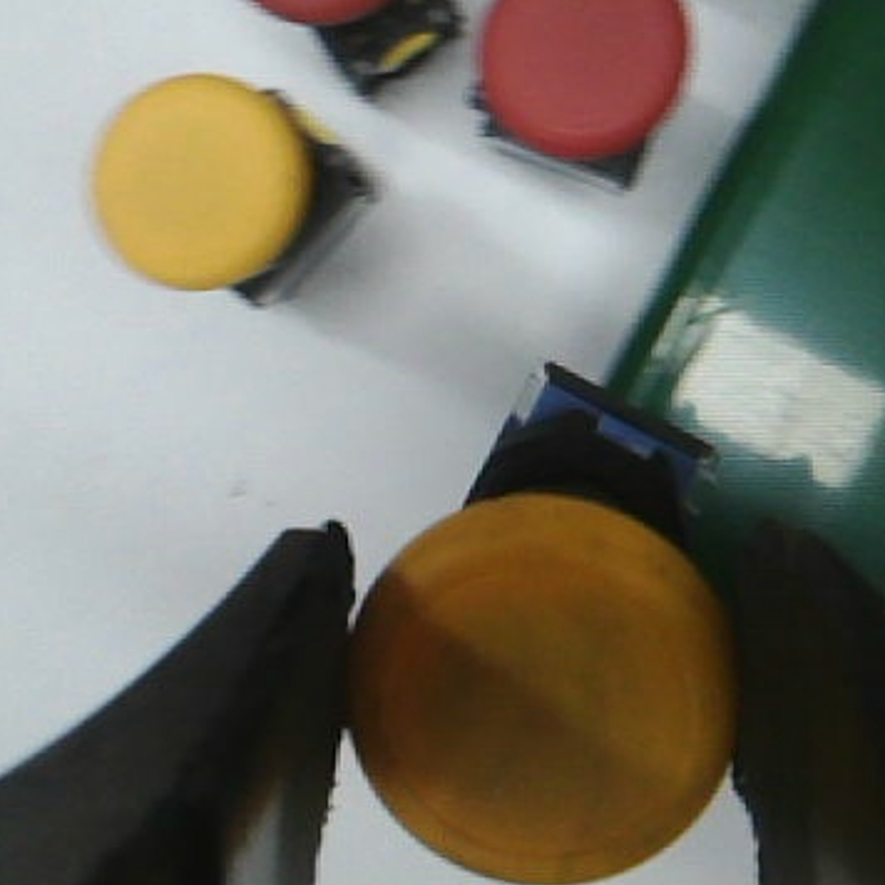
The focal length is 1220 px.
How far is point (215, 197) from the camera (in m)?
0.215
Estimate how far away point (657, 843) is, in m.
0.119
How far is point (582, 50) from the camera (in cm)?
21.3
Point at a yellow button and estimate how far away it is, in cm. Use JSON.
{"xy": [205, 165], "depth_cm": 21.5}
